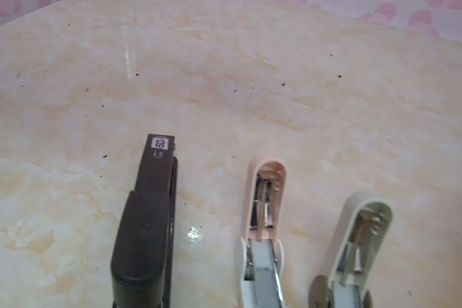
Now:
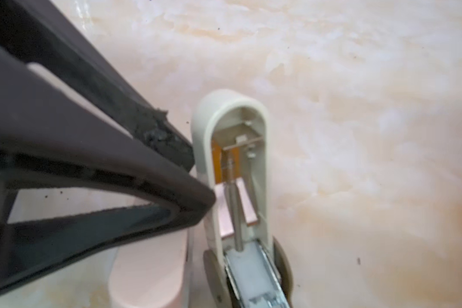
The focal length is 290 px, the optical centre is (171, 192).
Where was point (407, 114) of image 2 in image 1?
[431, 198]
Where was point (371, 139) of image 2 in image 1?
[408, 213]
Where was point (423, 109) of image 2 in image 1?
[441, 196]
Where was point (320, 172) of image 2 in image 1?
hidden
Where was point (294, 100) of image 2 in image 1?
[352, 180]
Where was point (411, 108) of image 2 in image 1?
[433, 195]
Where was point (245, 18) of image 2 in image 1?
[307, 114]
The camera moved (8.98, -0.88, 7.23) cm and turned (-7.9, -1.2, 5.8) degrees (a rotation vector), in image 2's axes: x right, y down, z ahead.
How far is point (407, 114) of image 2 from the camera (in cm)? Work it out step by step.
Same point in image 1: (431, 198)
Lens distortion: small
Without the rotation = (431, 198) rotated by (7.9, 1.2, -5.8) degrees = (443, 130)
Shift in x = 443 − 407 = 36 px
Pixels from centre = 443 − 171 = 272 px
Depth = (focal length × move right − pixels from centre × move ahead) / shift = (290 × 8.98 − 272 × 7.23) / 36 = (2604.2 − 1966.56) / 36 = 637.64 / 36 = 17.7 cm
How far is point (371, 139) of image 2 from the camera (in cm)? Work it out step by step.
Same point in image 1: (408, 213)
Lens distortion: small
Without the rotation = (408, 213) rotated by (7.9, 1.2, -5.8) degrees = (418, 148)
Shift in x = 418 − 371 = 47 px
Pixels from centre = 418 − 171 = 247 px
Depth = (focal length × move right − pixels from centre × move ahead) / shift = (290 × 8.98 − 247 × 7.23) / 47 = (2604.2 − 1785.81) / 47 = 818.39 / 47 = 17.4 cm
